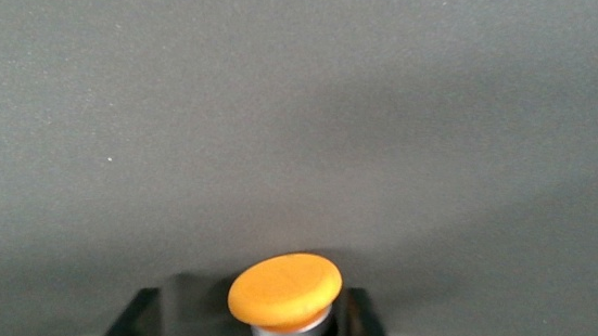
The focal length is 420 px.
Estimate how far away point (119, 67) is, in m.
0.151
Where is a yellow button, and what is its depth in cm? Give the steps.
Pixel: (282, 294)
Edge pixels: (229, 292), (339, 292)
Span in the image = 339 − 229 = 110 px
True span ≈ 3.8 cm
Depth = focal length × true span / span in the image = 420 × 3.8 / 110 = 14.5 cm
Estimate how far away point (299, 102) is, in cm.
15.2
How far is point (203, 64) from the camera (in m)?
0.151
